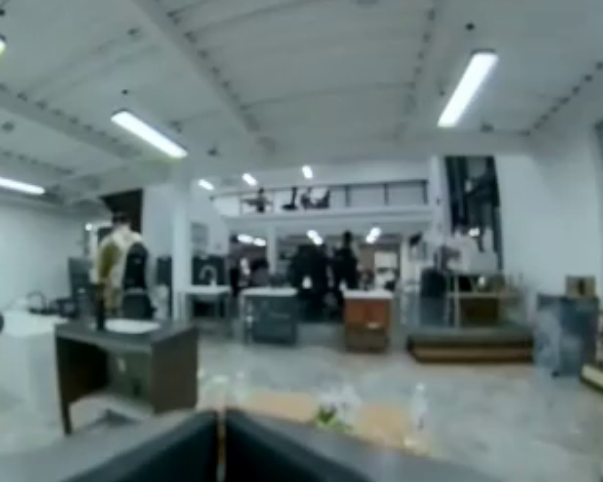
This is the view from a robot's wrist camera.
Q: is the spot at pixel (120,59) nearer to camera compared to the spot at pixel (274,88)
A: Yes.
Q: What's nearer the camera in this picture, the spot at pixel (121,336) or the spot at pixel (393,147)?
A: The spot at pixel (121,336).
Q: ok so the spot at pixel (241,344) and the spot at pixel (190,367), which one is further away from the camera in this shot
A: The spot at pixel (241,344).
Q: For this image, determine the depth of the spot at pixel (182,174). Give it in feet.
A: About 15.2 feet.
Q: what's the real distance the spot at pixel (393,147) to the spot at pixel (274,88)
Give it in feet.
A: About 6.7 feet.
Q: What's the spatial distance between the spot at pixel (120,59) and the spot at pixel (190,367)? Give it in feet.
A: About 8.4 feet.
